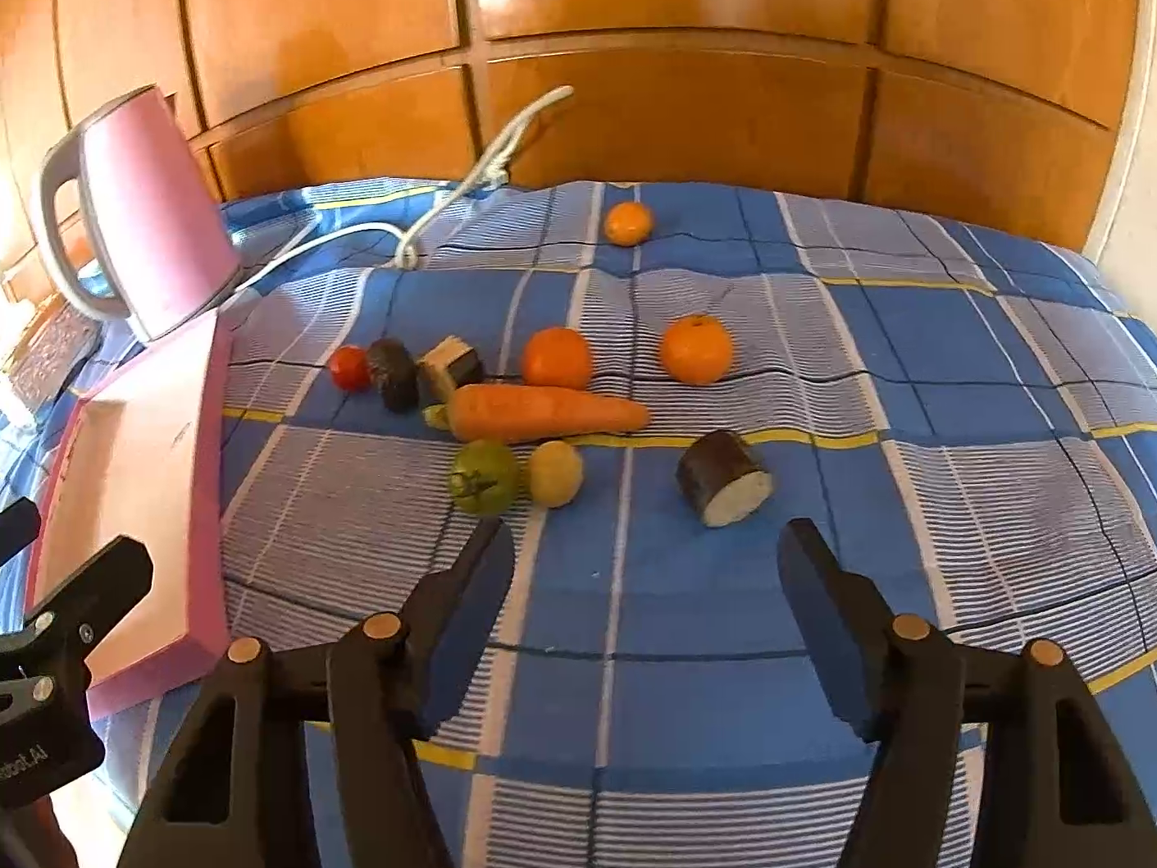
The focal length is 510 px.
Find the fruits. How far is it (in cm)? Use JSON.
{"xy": [557, 358], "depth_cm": 24.7}
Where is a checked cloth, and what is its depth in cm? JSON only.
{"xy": [943, 390], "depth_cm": 26.3}
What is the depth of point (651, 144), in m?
0.44
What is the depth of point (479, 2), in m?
0.34
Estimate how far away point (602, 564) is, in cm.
19.3
